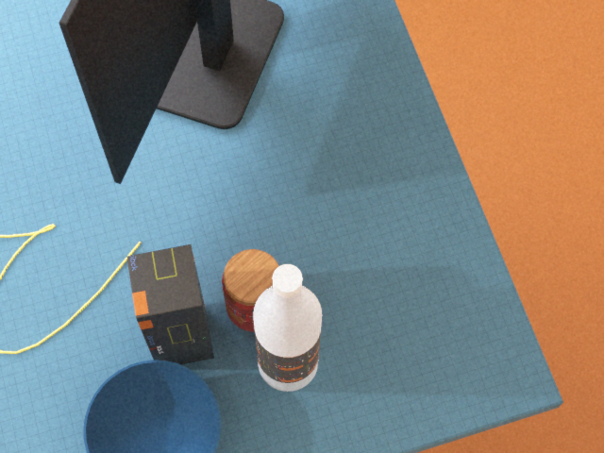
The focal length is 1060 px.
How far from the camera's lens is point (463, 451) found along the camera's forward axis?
2.011m

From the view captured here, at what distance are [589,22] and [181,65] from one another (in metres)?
1.242

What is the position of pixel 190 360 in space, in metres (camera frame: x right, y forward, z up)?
(-0.140, 1.325, -0.167)

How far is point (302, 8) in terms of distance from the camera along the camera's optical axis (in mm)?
1552

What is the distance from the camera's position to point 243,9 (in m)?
1.538

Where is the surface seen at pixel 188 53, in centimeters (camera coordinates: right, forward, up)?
(-16.2, 150.8, 24.7)

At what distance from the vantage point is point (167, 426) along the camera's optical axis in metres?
1.301

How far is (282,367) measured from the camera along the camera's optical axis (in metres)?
1.226

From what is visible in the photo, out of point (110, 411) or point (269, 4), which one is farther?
point (269, 4)

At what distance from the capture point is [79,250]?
4.583 ft

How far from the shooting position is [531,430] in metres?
2.028

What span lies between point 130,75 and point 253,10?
0.374 metres

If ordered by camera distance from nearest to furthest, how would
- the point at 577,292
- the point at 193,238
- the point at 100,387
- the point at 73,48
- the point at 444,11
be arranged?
1. the point at 73,48
2. the point at 100,387
3. the point at 193,238
4. the point at 577,292
5. the point at 444,11

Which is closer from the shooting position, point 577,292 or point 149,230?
point 149,230

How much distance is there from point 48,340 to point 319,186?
40.9cm

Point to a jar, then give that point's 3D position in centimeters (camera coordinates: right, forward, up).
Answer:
(246, 284), at (-6.6, 126.3, -6.9)

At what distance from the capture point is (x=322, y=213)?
1421 mm

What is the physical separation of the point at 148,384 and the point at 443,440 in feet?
1.211
